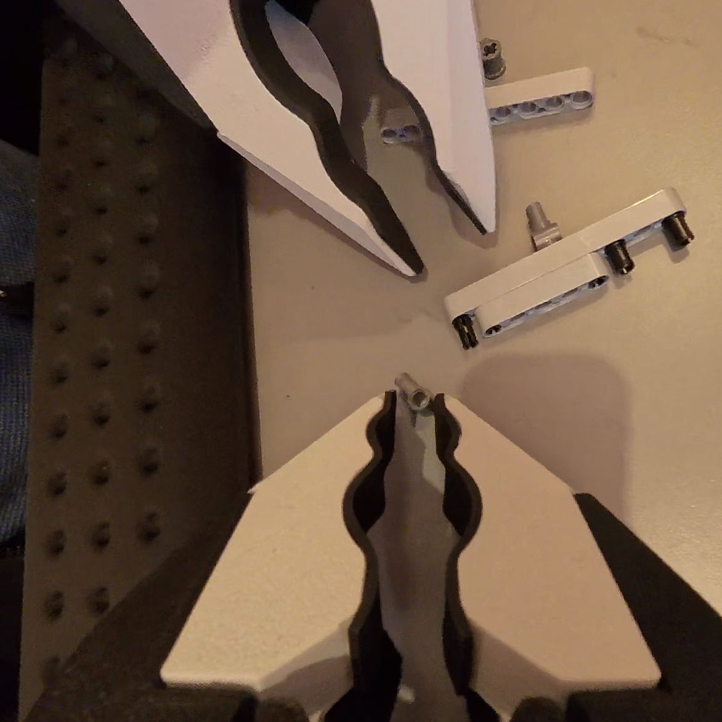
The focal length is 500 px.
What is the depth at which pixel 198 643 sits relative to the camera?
0.209ft

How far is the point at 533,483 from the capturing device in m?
0.09

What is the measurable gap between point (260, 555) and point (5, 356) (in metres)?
0.21

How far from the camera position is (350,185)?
0.15m

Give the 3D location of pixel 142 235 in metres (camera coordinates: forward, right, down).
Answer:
(0.207, -0.080, -0.042)

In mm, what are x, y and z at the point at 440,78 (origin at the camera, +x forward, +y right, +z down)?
(126, 19, -62)

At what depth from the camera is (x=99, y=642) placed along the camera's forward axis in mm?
65

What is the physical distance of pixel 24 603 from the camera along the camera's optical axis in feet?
0.59

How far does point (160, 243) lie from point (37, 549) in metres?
0.12

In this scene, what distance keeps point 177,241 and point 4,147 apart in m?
0.18

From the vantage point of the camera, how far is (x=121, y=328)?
19.8 cm

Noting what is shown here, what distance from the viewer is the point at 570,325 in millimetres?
146

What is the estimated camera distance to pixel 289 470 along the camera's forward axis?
0.10m

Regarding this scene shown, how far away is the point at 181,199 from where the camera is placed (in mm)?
206

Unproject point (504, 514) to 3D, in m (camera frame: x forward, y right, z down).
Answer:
(0.084, 0.026, 0.028)

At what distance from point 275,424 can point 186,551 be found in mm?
101
